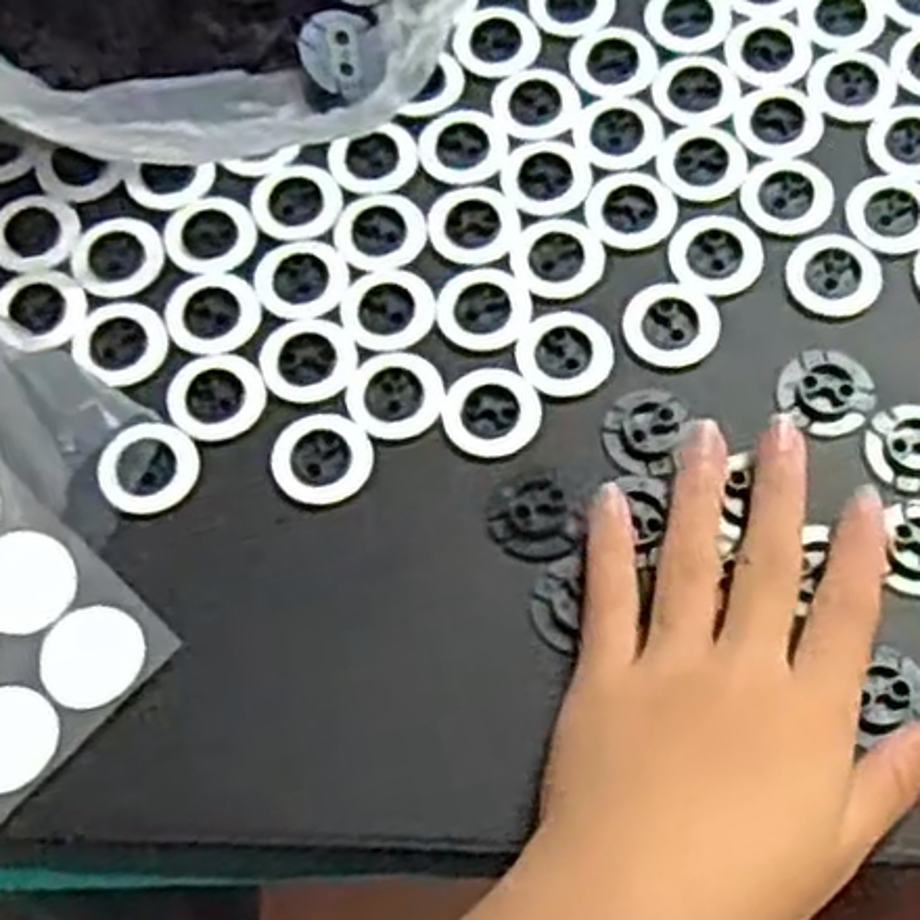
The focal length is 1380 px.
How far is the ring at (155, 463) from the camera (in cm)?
39.5
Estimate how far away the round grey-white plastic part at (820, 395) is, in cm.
40.4
